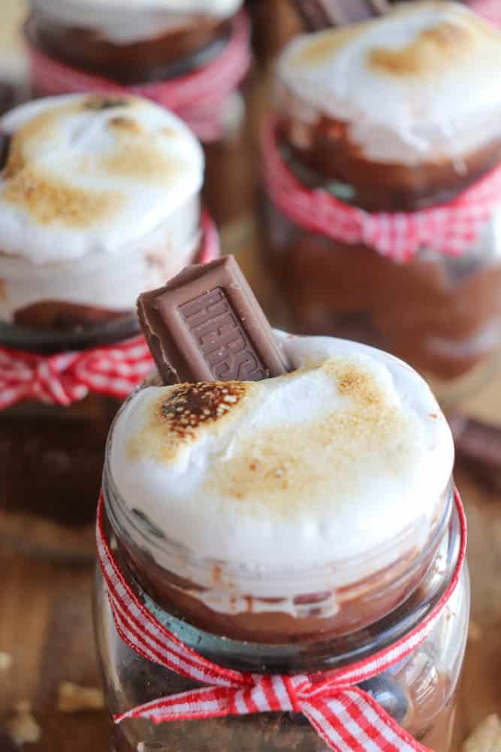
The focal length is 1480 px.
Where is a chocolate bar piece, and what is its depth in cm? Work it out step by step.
Location: (209, 328)
Edges: (142, 295), (289, 367)
Size in pixels = √((289 − 142)² + (367 − 295)²) = 164 px
Actual size ≈ 3.3 cm
Depth = focal length × actual size ÷ size in pixels = 1480 × 3.3 ÷ 164 = 29.8 cm
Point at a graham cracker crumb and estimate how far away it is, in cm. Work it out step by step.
Location: (79, 698)
Edges: (58, 696), (104, 700)
Size in pixels = √((104 − 58)² + (700 − 696)²) = 46 px
Actual size ≈ 1.1 cm
Depth = focal length × actual size ÷ size in pixels = 1480 × 1.1 ÷ 46 = 35.4 cm
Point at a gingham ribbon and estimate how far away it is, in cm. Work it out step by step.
Location: (170, 93)
Edges: (32, 81), (239, 83)
Size in pixels = √((239 − 32)² + (83 − 81)²) = 207 px
Actual size ≈ 6.2 cm
Depth = focal length × actual size ÷ size in pixels = 1480 × 6.2 ÷ 207 = 44.3 cm
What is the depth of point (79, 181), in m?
0.35
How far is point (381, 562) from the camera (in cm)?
27.1
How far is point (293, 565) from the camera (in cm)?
26.5
